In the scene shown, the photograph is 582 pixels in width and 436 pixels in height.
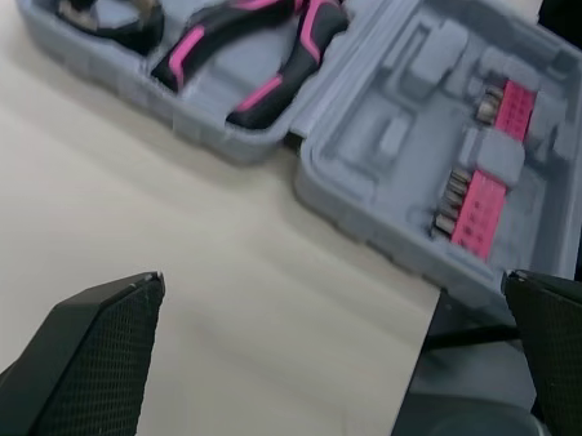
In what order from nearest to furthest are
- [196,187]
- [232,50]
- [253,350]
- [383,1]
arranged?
[253,350] < [196,187] < [232,50] < [383,1]

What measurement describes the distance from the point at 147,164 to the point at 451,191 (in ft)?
0.42

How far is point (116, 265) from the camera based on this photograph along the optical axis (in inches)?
6.91

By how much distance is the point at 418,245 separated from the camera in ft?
0.62

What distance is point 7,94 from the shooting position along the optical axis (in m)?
0.20

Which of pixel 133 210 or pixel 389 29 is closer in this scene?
pixel 133 210

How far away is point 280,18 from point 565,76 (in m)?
0.18

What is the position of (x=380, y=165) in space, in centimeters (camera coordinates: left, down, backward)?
(-4.0, -2.3, -23.1)

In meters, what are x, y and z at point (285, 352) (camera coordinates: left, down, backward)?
(0.002, 0.048, -0.178)

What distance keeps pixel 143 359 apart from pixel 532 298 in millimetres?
72

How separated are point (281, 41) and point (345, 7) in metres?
0.04

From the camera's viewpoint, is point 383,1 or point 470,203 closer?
point 470,203

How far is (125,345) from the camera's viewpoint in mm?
82

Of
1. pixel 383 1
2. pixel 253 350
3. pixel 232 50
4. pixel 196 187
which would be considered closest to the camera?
pixel 253 350

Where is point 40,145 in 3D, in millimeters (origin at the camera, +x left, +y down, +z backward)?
(93, -27, -191)

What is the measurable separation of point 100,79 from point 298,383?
0.468ft

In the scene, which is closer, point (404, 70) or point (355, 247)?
point (355, 247)

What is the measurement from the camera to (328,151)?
0.22m

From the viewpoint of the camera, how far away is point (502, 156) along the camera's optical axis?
23.3cm

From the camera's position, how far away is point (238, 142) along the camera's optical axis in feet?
0.65

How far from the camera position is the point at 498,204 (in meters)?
0.22

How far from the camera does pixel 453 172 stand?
0.759 feet
